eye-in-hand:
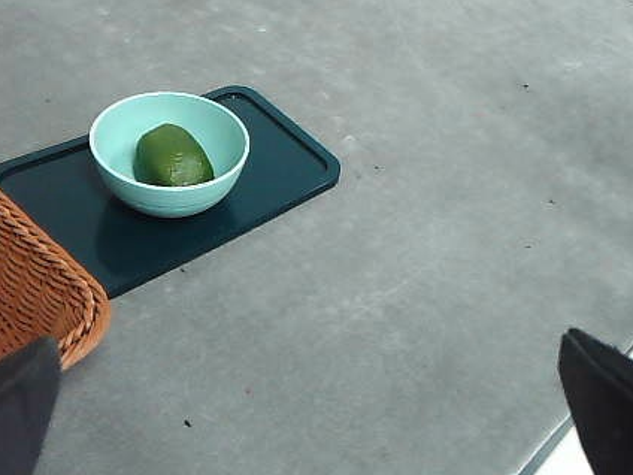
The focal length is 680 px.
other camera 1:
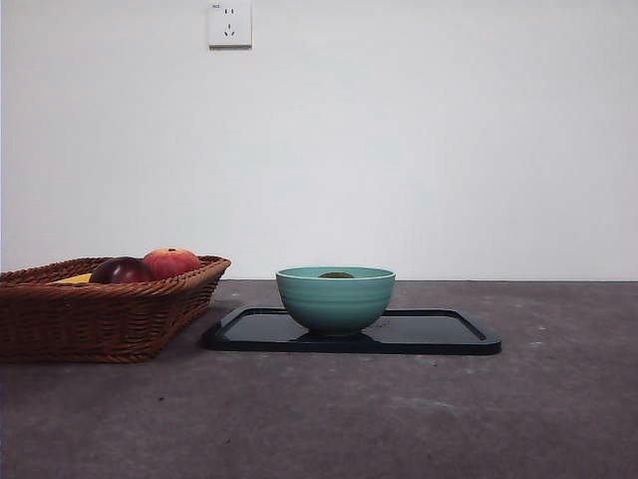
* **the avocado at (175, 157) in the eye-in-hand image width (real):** 5.7 cm
